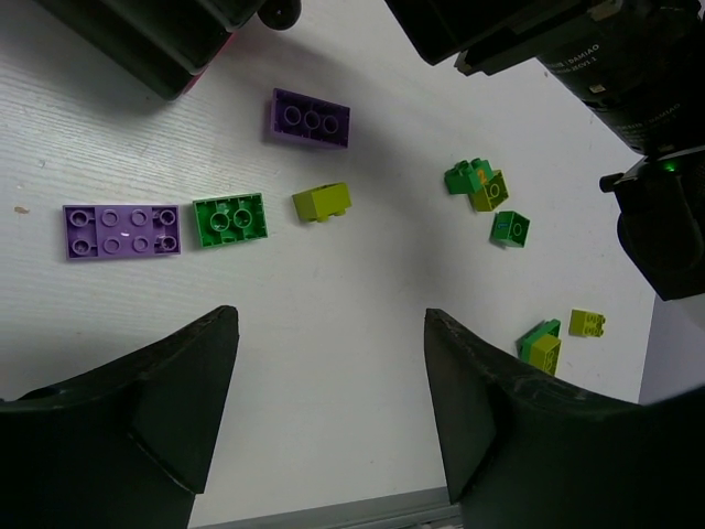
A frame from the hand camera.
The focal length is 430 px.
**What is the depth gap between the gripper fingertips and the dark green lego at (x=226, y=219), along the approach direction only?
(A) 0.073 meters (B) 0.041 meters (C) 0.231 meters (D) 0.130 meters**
(D)

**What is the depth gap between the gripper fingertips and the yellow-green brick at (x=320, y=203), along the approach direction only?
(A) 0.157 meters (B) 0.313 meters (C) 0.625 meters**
(A)

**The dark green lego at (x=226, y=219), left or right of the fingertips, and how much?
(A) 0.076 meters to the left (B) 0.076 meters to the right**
(A)

